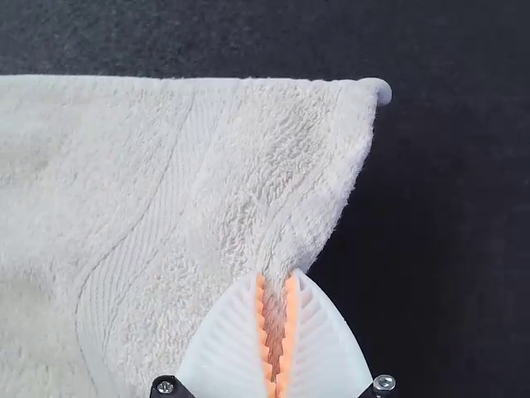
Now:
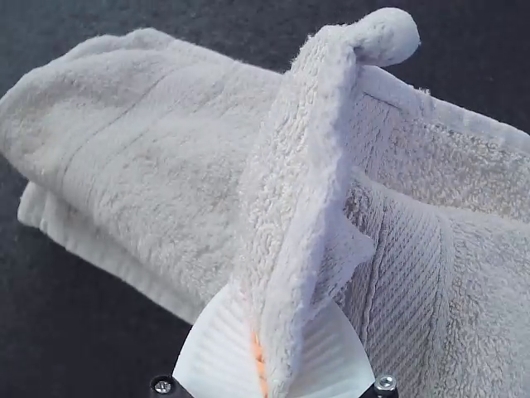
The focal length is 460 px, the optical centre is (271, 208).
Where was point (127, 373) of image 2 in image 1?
out of view
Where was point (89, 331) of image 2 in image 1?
out of view
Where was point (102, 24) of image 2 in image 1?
out of view
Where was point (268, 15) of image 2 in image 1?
out of view
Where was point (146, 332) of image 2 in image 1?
out of view
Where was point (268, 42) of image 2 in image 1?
out of view
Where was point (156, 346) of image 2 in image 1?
out of view
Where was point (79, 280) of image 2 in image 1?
out of view
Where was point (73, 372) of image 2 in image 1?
out of view
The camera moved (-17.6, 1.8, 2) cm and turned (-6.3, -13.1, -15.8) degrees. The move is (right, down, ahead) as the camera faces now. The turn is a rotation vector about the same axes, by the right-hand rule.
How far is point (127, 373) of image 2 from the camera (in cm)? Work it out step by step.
Match in image 1: out of view, so can't triangulate
Depth ≈ 20.3 cm
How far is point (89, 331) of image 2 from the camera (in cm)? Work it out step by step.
Match in image 1: out of view, so can't triangulate
Depth ≈ 21.6 cm
